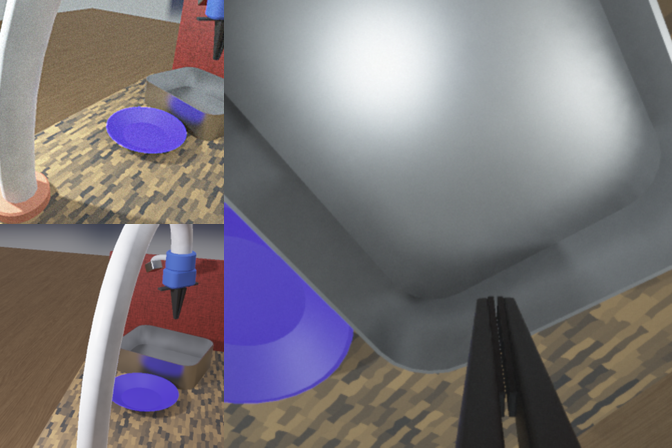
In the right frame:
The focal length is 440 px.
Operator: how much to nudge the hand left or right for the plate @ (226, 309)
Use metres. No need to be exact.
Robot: 0.18 m left
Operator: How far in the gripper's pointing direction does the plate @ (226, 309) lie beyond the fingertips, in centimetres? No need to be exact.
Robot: About 14 cm
